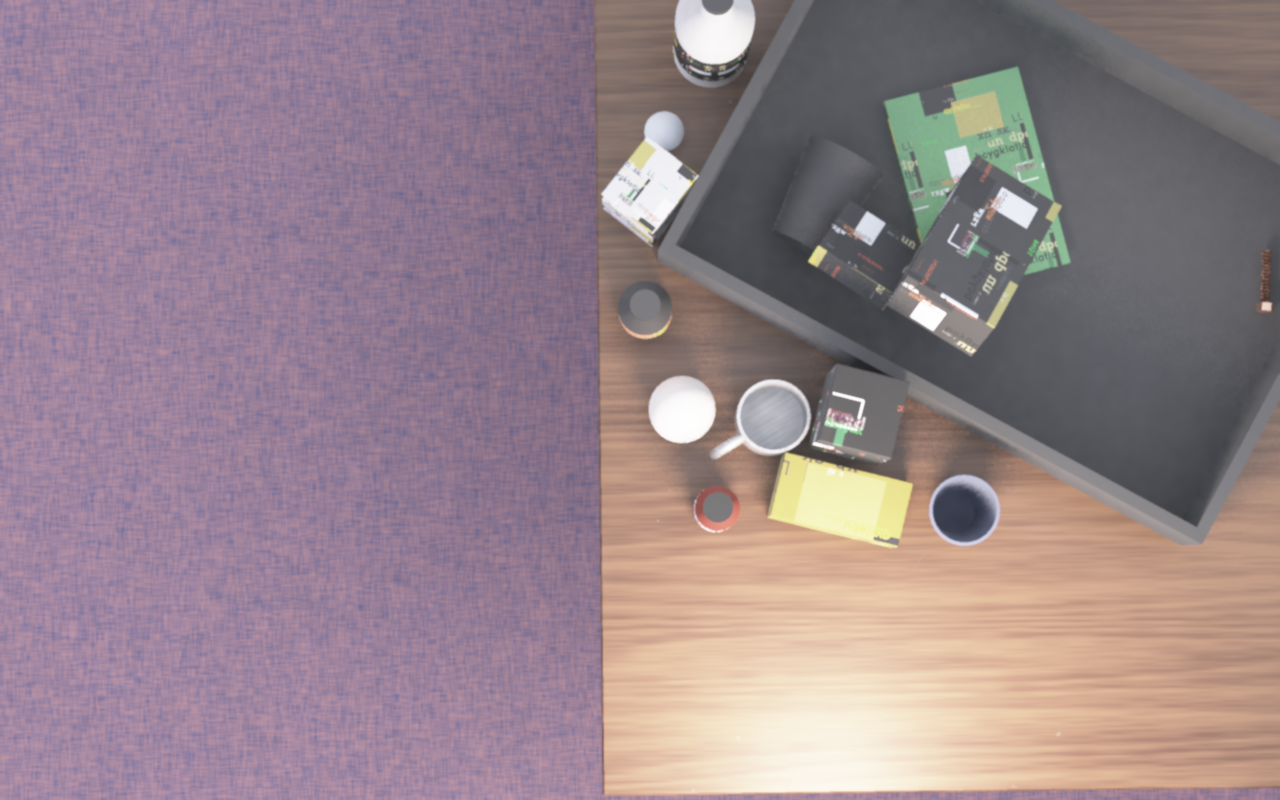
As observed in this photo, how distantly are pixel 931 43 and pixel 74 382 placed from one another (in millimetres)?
1311

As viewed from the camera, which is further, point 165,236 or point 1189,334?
point 165,236

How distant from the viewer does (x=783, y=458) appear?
3090mm

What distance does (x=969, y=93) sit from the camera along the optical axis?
315.2 centimetres

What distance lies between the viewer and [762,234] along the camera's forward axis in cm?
315.7

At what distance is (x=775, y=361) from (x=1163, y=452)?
0.40 m

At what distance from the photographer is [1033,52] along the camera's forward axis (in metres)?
3.17

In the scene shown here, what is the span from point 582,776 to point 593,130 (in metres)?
0.81

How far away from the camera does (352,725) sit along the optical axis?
390.8cm

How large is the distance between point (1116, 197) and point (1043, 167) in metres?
0.08

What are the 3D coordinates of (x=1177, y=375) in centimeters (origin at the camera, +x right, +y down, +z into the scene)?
(54.3, -2.5, 314.9)

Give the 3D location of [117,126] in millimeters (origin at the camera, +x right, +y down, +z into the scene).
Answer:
(-662, -346, 3949)

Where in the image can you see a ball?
(682, 409)

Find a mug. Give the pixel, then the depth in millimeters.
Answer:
[769,420], 3145 millimeters

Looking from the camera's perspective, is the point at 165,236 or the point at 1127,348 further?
the point at 165,236

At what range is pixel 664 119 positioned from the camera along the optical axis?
3.13m

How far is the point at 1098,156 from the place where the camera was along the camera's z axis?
10.370ft

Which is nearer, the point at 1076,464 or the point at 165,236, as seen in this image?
the point at 1076,464

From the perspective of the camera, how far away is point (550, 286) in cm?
393.8
